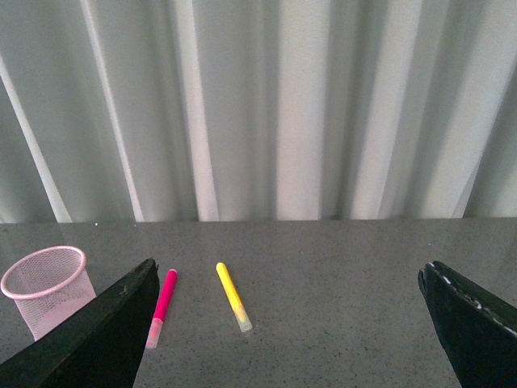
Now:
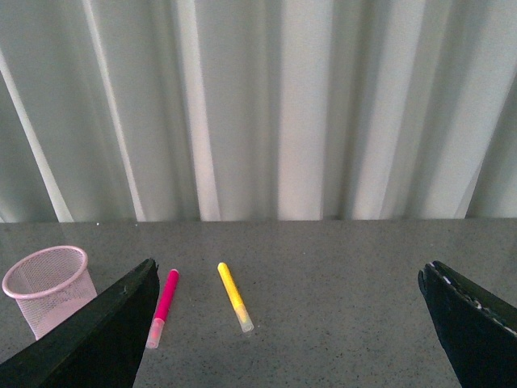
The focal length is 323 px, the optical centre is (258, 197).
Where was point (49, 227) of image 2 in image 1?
[48, 228]
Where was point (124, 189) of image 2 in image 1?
[123, 190]
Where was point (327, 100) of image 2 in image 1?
[325, 100]
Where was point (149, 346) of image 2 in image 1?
[148, 346]
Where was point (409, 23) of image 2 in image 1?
[406, 24]
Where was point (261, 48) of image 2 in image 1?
[259, 49]
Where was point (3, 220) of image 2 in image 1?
[2, 221]
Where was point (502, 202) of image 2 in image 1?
[499, 202]
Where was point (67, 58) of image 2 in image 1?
[65, 59]
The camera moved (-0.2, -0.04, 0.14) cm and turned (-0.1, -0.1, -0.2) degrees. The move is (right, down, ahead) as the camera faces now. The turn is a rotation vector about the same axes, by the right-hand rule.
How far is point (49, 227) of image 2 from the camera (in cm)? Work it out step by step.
In image 1: (48, 228)
Lens distortion: small
Without the rotation = (48, 228) rotated by (0.1, 0.1, 0.2) degrees = (49, 227)
Parallax in x = 49 - 49 = 0 px, too small to triangulate
Estimated depth ~ 64.9 cm
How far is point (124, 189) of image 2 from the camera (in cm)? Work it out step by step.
In image 1: (123, 190)
Lens distortion: small
Without the rotation = (123, 190) rotated by (0.1, 0.1, 0.2) degrees = (124, 189)
Parallax in x = 124 - 124 = 0 px, too small to triangulate
Estimated depth ~ 67.6 cm
